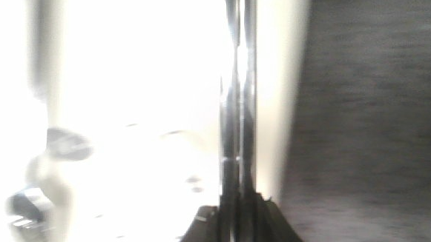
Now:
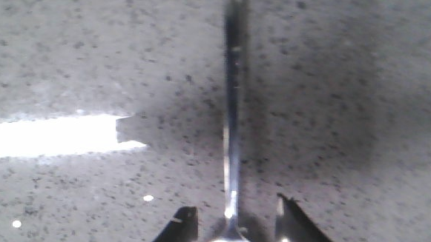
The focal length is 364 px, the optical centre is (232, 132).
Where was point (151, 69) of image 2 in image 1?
out of view
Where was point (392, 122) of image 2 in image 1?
out of view
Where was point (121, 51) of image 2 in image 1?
out of view
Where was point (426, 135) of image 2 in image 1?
out of view
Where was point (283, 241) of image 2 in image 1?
on the gripper
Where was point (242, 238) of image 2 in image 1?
out of view
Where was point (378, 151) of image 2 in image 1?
out of view
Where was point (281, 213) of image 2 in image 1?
on the gripper
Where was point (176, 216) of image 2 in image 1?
on the gripper
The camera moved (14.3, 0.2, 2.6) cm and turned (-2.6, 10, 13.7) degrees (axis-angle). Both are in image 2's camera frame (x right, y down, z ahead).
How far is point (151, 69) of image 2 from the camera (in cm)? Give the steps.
In image 1: out of view, so can't triangulate
Depth ≈ 16.3 cm
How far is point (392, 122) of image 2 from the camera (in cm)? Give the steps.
In image 1: out of view, so can't triangulate
Depth ≈ 17.6 cm
